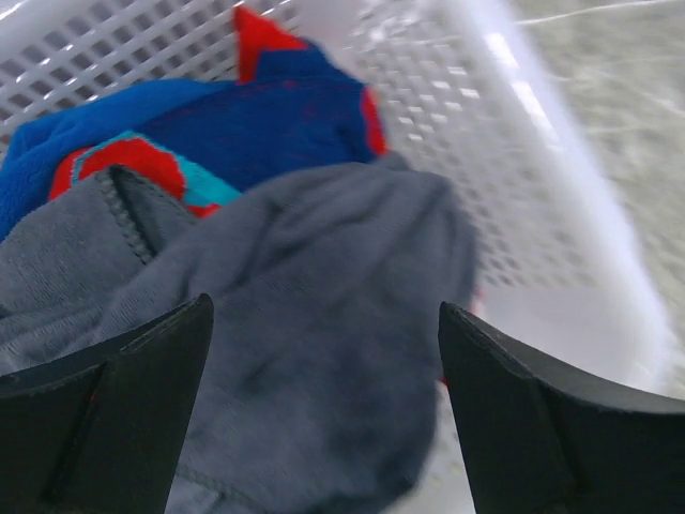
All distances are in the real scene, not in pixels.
| distance between the spot at x=505, y=240 and the spot at x=323, y=25 | 13.1cm |
| the spot at x=227, y=66 depth from viewpoint | 20.0cm |
| the spot at x=580, y=21 distance from lens | 25.5cm |
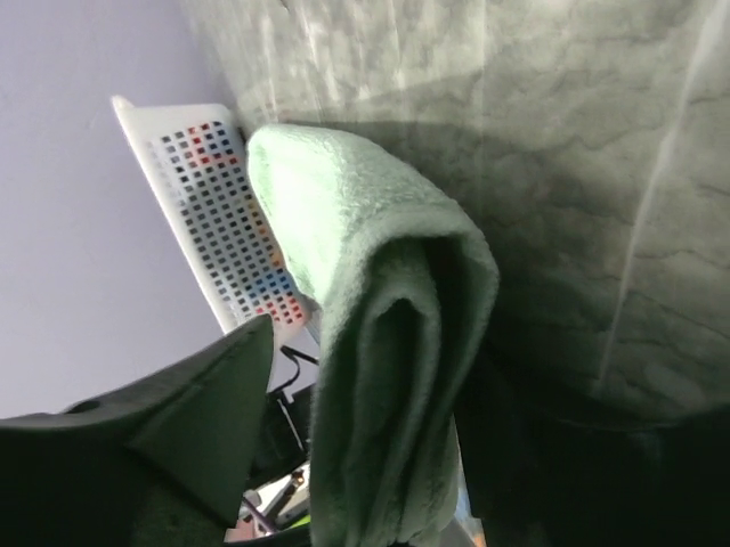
| distance between the spot at x=510, y=370 and the spot at x=134, y=123 | 45.2cm |
| the spot at x=139, y=377 depth from viewpoint | 73.2cm |
| the spot at x=134, y=123 distance from lens | 42.7cm |
